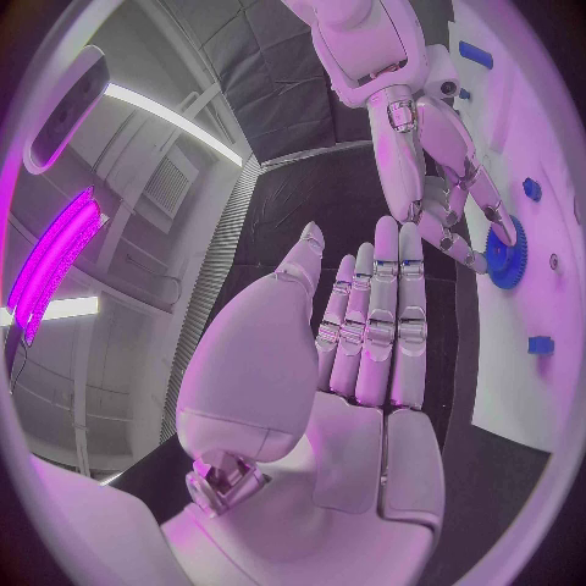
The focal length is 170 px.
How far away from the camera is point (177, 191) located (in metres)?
1.553

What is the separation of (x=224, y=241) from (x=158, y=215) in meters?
0.990

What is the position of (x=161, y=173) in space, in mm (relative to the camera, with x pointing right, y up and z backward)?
(-1509, 1088, -1324)

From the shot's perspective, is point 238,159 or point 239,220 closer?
point 239,220

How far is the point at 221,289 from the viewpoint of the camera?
44.48 inches

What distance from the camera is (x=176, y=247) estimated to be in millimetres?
1568

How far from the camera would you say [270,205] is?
116.0 cm

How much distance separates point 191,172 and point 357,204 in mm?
2065

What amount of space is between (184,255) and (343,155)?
165.4cm

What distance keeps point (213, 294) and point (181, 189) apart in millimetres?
1352

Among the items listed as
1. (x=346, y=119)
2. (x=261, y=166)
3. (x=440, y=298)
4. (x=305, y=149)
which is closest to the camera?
(x=440, y=298)

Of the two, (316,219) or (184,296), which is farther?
(184,296)

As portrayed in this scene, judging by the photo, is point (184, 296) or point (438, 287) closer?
point (438, 287)

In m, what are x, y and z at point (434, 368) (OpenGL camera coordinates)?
(0.527, -0.225, -0.482)

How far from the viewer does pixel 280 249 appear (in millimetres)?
979

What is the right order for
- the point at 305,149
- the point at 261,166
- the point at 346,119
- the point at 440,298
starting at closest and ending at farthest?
the point at 440,298, the point at 346,119, the point at 305,149, the point at 261,166

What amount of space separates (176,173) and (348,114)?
1912 mm

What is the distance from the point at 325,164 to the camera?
1042 mm

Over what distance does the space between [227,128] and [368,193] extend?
8.535 ft

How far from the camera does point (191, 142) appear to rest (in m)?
1.569

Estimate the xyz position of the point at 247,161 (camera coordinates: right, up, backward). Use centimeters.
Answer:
(-56.7, 124.0, -165.7)

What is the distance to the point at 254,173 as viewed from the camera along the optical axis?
57.34 inches

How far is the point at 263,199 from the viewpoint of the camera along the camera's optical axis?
1233 mm
